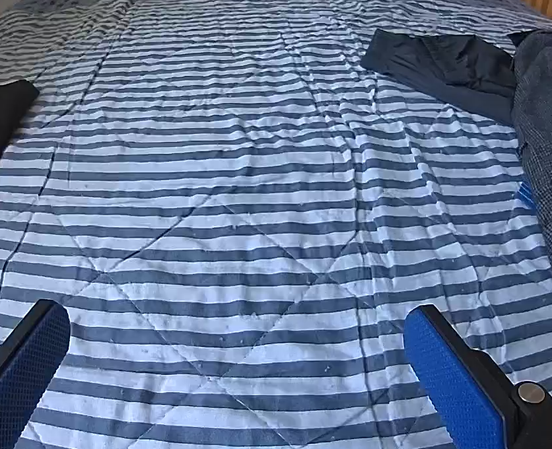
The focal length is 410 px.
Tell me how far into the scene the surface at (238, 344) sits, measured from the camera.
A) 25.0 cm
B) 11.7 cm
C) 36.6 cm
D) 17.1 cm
A
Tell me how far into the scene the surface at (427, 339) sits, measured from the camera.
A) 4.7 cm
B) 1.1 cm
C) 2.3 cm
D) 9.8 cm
D
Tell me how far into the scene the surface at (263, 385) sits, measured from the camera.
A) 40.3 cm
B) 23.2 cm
B
